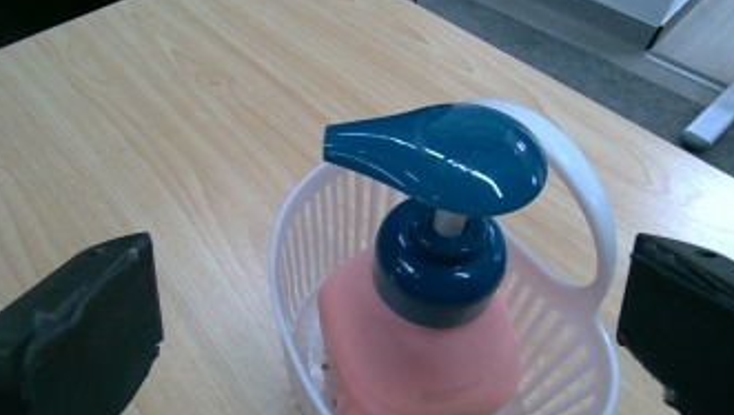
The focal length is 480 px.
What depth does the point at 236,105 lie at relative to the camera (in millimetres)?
364

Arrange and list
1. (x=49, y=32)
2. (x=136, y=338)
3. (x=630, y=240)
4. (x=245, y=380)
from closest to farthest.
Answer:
(x=136, y=338) < (x=245, y=380) < (x=630, y=240) < (x=49, y=32)

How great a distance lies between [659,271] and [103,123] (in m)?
0.368

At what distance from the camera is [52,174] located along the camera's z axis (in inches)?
12.46

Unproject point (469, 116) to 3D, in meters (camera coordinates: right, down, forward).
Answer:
(0.023, -0.020, 0.110)

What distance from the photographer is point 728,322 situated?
0.230 ft

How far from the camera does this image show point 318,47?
0.411m

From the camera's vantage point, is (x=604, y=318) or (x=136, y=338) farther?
(x=604, y=318)

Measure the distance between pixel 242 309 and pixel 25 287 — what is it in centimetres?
12.7

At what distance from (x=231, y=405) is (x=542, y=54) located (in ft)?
4.743

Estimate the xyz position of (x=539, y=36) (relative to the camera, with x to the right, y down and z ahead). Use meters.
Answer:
(0.520, -0.514, 1.489)

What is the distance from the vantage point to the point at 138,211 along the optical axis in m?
0.300

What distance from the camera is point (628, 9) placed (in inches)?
56.33

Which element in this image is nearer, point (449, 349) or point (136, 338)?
point (136, 338)

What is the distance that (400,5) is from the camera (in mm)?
454

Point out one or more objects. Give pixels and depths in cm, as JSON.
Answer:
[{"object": "white slotted plastic basket", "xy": [571, 398], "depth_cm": 17.8}]

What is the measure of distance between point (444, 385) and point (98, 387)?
0.109 metres

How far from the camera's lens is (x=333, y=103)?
1.210 feet
